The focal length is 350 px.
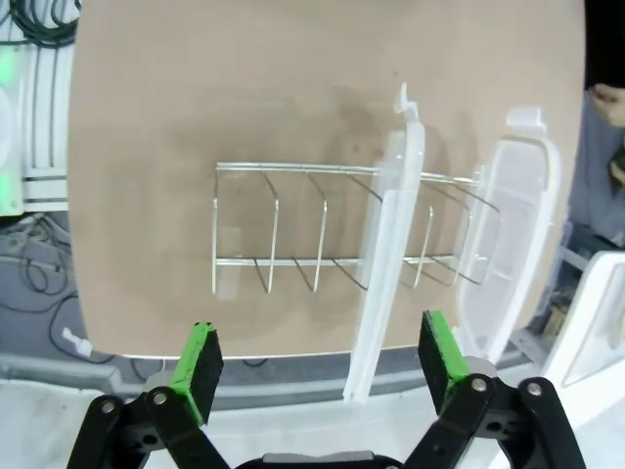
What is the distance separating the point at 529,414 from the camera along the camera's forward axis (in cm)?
7.5

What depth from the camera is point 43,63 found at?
315mm

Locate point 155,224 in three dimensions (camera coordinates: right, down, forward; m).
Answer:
(-0.141, -0.009, 0.299)

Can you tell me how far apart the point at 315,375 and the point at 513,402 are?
1.577 m

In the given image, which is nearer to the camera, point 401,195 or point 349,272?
point 401,195

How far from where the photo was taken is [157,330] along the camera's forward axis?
1.089ft

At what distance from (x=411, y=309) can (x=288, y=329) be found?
145 millimetres

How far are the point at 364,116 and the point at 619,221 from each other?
2626 mm

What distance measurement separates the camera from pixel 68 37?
1.031 feet

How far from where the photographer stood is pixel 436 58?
30.8 cm

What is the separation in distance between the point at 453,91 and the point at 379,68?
0.277 ft

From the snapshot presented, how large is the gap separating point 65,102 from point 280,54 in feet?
0.966

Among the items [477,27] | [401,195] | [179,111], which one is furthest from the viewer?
[477,27]

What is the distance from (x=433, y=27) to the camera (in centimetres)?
29.7

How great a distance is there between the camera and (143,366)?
4.337 ft

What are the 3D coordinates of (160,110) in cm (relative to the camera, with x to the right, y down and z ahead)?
(-12.7, -10.5, 26.9)

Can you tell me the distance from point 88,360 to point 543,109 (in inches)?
66.43

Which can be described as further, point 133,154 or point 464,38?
point 464,38

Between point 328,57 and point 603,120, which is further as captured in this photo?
point 603,120

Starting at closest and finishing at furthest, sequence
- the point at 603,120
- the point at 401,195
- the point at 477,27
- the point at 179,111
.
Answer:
1. the point at 401,195
2. the point at 179,111
3. the point at 477,27
4. the point at 603,120

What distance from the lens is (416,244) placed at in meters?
0.370

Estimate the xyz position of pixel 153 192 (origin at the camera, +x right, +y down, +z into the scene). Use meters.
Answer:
(-0.140, -0.037, 0.290)

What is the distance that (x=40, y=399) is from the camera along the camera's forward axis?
1072mm
